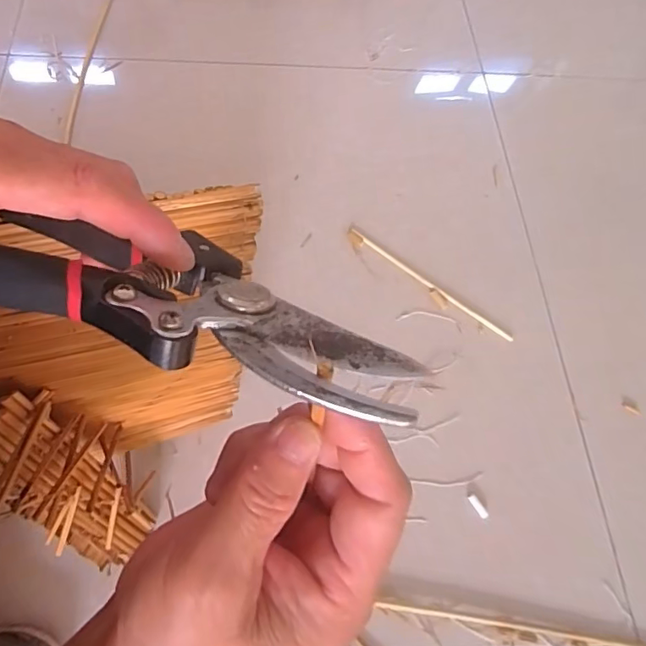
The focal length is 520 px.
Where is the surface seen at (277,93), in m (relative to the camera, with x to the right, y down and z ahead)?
(-0.074, -0.374, 0.800)

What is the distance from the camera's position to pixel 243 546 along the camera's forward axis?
0.544ft

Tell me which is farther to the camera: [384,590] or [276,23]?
[276,23]

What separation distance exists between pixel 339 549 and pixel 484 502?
0.532 meters

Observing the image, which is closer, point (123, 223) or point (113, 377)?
point (123, 223)

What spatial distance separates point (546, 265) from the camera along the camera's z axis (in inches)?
30.94

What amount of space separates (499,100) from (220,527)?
33.56 inches

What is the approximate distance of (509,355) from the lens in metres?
0.730

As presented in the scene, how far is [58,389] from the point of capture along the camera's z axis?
1.334ft

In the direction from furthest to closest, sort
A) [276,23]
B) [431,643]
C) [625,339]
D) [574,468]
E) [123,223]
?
[276,23], [625,339], [574,468], [431,643], [123,223]

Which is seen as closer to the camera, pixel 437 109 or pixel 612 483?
pixel 612 483

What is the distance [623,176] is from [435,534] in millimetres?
619

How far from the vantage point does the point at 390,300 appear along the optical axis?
28.44 inches

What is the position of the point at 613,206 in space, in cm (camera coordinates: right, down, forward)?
(43.3, -18.6, 85.0)

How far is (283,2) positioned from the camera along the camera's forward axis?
82.84 inches

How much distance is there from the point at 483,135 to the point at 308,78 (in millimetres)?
290

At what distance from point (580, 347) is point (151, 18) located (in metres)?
2.471

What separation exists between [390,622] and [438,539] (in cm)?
9.9

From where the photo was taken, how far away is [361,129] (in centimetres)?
79.4

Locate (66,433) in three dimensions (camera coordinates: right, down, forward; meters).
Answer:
(-0.210, 0.089, 0.418)

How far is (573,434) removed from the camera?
2.336 feet

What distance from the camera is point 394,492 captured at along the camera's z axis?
0.585 ft

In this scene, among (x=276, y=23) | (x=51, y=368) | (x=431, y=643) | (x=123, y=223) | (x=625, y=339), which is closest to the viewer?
(x=123, y=223)
